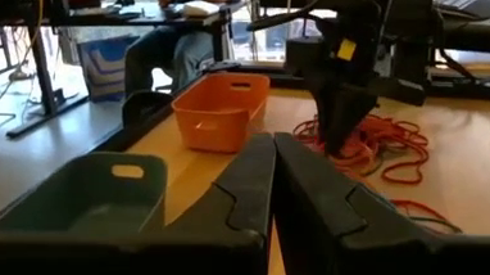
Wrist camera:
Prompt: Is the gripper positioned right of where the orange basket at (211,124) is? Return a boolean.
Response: true

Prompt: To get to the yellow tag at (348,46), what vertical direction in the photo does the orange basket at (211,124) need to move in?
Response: up

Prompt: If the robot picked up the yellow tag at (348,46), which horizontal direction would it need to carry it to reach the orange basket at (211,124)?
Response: left

